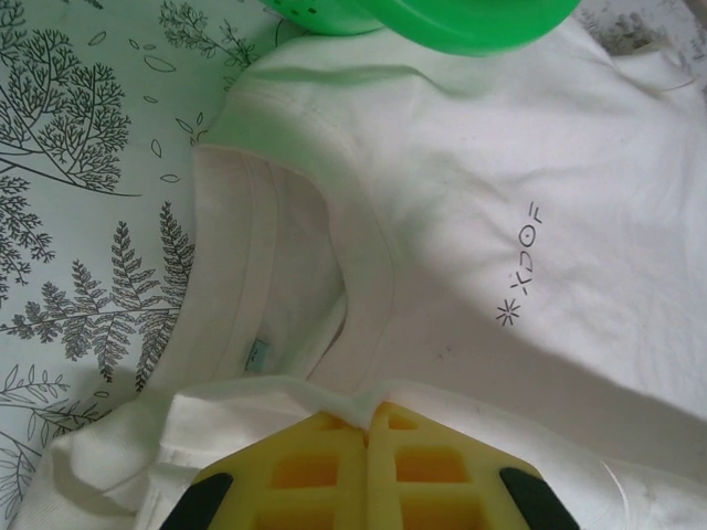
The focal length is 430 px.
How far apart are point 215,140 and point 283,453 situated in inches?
5.47

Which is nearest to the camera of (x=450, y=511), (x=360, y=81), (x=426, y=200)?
(x=450, y=511)

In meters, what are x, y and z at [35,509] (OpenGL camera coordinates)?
(-0.112, -0.085, -0.149)

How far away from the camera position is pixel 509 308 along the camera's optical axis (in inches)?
10.39

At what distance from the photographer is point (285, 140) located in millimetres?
183

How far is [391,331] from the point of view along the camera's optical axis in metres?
0.225

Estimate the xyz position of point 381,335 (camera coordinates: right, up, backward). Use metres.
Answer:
(0.013, -0.036, -0.222)

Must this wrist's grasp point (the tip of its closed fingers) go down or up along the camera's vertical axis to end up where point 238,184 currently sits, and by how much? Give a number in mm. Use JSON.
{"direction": "up", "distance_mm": 69}

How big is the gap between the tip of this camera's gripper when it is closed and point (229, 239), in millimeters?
115

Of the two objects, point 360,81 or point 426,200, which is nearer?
point 360,81

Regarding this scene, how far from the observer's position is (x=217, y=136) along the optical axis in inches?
6.86

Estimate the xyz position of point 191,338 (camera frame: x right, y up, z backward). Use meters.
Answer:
(-0.069, -0.030, -0.179)

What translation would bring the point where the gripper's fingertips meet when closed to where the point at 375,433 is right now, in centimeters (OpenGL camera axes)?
(0.1, 0.5, 1.8)

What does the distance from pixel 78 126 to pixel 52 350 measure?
0.083 metres

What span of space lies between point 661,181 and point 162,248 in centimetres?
35.6

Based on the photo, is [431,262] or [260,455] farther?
[431,262]

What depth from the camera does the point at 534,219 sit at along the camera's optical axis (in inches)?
10.54

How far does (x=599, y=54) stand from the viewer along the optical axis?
283mm

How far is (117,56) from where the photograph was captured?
0.158 metres

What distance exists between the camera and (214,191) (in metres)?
0.179

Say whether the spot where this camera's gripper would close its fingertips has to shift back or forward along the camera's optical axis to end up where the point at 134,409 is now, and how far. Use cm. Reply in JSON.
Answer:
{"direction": "forward", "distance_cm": 7.1}

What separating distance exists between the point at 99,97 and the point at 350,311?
137 mm

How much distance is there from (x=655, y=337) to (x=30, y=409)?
0.407 meters

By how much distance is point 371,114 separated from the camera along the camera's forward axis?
0.683ft

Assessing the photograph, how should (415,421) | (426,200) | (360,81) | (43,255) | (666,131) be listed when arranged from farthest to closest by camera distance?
1. (666,131)
2. (426,200)
3. (360,81)
4. (43,255)
5. (415,421)

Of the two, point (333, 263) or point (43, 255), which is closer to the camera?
point (43, 255)
